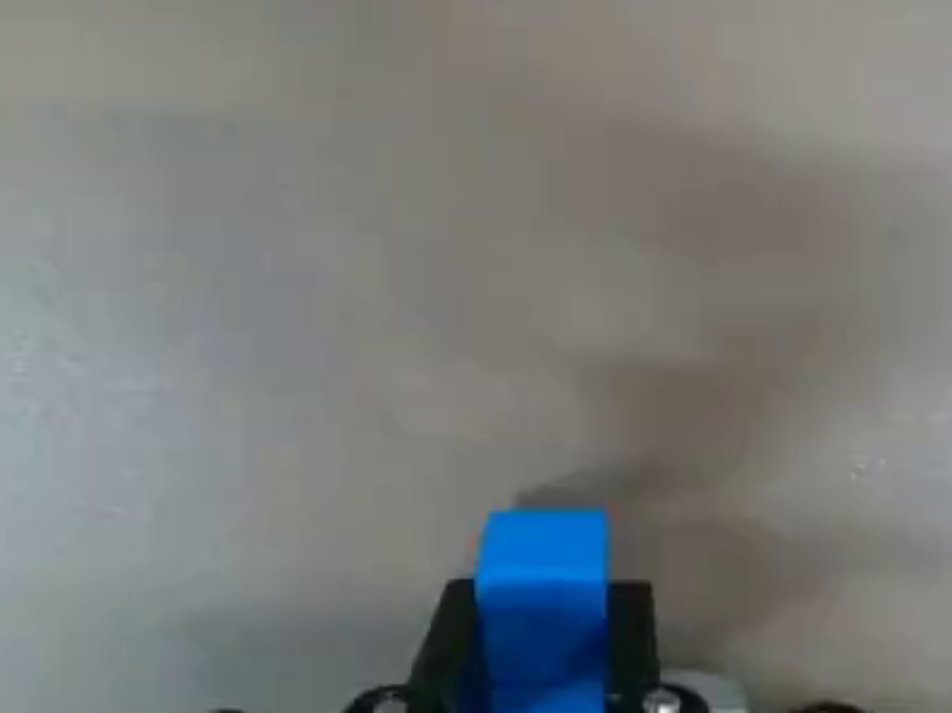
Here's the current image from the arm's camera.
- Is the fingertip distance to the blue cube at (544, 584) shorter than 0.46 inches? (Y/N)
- N.
